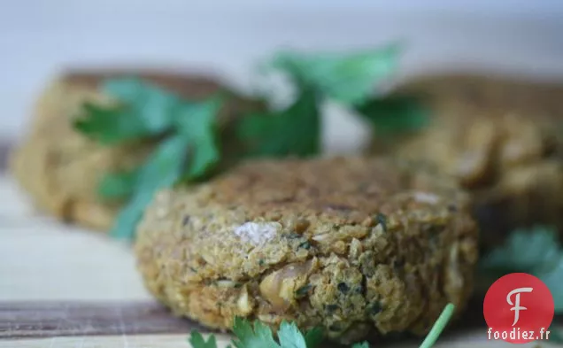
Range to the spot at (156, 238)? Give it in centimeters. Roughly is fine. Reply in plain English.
The spot at (156, 238) is at a depth of 19 cm.
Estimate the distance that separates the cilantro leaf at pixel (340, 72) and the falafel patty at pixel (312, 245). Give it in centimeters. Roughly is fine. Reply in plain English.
Measured point to point, the cilantro leaf at pixel (340, 72) and the falafel patty at pixel (312, 245) are 8 cm apart.
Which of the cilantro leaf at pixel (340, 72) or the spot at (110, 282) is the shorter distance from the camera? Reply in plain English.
Between the cilantro leaf at pixel (340, 72) and the spot at (110, 282), the lens is nearest to the spot at (110, 282).
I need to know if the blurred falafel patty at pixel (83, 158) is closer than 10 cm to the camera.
No
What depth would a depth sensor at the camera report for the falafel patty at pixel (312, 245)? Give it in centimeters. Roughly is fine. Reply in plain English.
The falafel patty at pixel (312, 245) appears at a camera distance of 18 cm.
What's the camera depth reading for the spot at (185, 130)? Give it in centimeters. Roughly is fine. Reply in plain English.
Along the camera's viewing axis, the spot at (185, 130) is 23 cm out.
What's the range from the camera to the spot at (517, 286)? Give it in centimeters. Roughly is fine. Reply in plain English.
The z-distance from the camera to the spot at (517, 286) is 19 cm.
